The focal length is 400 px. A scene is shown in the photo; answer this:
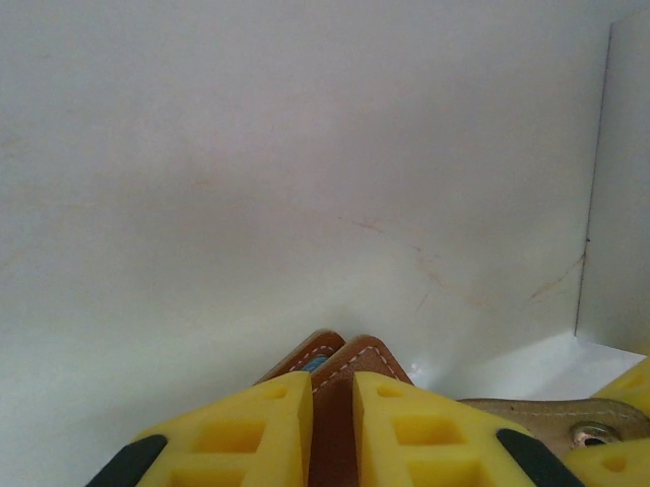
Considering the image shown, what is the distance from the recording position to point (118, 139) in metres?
0.090

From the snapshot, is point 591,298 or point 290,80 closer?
point 290,80

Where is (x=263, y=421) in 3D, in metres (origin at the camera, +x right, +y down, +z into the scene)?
(-0.011, 0.031, 0.070)

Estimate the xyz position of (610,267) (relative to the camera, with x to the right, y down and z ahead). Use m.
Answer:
(0.091, 0.008, 0.126)

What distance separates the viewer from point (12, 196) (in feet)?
0.277

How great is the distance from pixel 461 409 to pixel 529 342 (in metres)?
0.073

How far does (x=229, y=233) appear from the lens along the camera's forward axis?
0.098 meters

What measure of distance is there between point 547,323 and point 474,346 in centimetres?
2.9

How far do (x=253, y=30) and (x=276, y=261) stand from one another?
0.057m

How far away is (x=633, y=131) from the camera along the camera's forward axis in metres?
0.123

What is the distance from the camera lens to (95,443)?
0.304 ft

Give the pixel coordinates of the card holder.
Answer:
(350,366)

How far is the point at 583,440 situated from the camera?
0.098 metres

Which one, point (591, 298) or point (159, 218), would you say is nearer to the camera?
point (159, 218)

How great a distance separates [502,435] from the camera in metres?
0.062

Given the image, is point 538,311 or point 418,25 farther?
point 538,311

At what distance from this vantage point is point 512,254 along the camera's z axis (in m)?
0.125
